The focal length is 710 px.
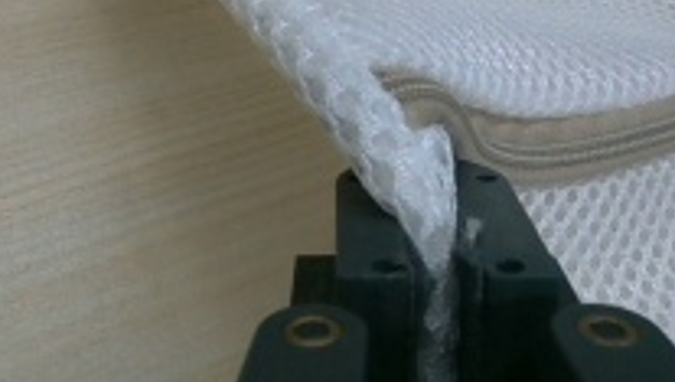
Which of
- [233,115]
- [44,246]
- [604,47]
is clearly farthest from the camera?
[604,47]

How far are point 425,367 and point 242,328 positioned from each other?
6.0 cm

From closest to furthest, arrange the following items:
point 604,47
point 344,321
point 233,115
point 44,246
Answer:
point 344,321, point 44,246, point 233,115, point 604,47

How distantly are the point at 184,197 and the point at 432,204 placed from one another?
7.0 centimetres

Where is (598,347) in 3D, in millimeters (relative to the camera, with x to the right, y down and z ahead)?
(25, 15, 67)

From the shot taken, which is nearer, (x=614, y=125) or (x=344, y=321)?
(x=344, y=321)

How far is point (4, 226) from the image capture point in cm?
13.0

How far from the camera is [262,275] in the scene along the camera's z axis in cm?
14.7

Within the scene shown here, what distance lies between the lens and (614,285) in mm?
160

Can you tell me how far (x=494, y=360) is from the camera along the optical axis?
78 millimetres

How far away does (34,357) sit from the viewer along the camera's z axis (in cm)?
12.4

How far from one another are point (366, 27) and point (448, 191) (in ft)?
0.248

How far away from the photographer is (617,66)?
186mm

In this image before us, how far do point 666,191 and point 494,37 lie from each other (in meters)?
0.059

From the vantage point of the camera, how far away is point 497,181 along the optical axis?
101mm

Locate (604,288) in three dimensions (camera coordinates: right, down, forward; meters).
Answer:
(0.061, 0.022, 0.159)

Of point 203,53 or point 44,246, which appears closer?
point 44,246

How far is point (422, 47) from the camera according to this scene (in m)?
0.163

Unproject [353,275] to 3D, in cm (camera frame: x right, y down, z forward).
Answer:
(0.2, 1.0, 8.0)

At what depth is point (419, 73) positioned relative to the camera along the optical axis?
0.519 feet

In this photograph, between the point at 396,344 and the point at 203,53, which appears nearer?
the point at 396,344

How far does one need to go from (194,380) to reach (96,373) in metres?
0.017

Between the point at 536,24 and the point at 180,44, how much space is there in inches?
3.69
